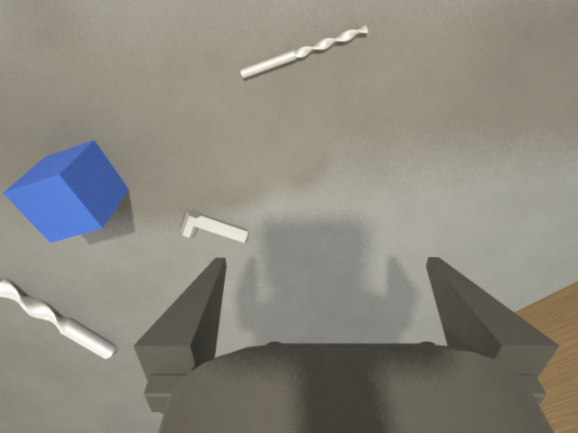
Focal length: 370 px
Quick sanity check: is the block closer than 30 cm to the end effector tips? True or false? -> True
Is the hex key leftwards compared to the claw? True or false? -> True
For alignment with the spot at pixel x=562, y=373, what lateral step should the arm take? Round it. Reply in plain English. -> Maybe 30 cm right.
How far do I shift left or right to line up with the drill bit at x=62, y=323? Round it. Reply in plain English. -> It's 19 cm left.
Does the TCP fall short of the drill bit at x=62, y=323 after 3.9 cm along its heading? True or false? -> True
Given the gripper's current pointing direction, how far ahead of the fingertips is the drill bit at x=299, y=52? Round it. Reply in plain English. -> Roughly 7 cm.
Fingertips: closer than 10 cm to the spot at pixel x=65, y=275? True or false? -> False
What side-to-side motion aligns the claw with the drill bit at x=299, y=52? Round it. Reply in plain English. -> 1 cm left.
